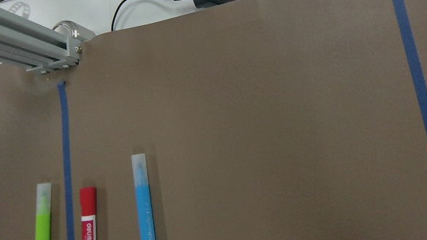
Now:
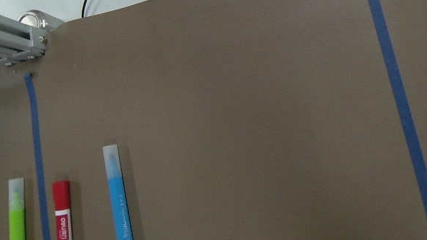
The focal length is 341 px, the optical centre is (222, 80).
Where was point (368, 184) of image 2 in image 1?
[395, 205]
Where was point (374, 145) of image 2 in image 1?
[402, 166]
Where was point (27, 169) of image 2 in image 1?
[55, 174]
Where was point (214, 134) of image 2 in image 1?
[242, 147]
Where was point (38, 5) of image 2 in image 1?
[69, 16]
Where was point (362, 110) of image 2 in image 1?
[390, 130]
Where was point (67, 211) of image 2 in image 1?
[93, 217]
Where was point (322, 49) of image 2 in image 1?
[351, 68]
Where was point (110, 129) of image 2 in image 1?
[139, 138]
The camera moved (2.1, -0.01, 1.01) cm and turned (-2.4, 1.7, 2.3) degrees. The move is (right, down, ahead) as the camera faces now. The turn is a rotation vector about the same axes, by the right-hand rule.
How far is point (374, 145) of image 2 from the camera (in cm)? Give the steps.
Match in image 1: (402, 166)
Lens distortion: small
Without the rotation = (402, 166) rotated by (2.4, -1.7, -2.3) degrees = (391, 143)
Shift in x = 391 - 374 = 17 px
Pixels from centre = 391 - 222 = 169 px
Depth = (focal length · move right - pixels from centre · move ahead) / shift = (341 · 2.1 - 169 · 1.01) / 17 = (716.1 - 170.69) / 17 = 545.41 / 17 = 32.1 cm
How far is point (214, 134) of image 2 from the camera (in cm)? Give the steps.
Match in image 1: (242, 147)
Lens distortion: small
Without the rotation = (242, 147) rotated by (2.4, -1.7, -2.3) degrees = (234, 132)
Shift in x = 234 - 214 = 20 px
Pixels from centre = 234 - 222 = 12 px
Depth = (focal length · move right - pixels from centre · move ahead) / shift = (341 · 2.1 - 12 · 1.01) / 20 = (716.1 - 12.12) / 20 = 703.98 / 20 = 35.2 cm
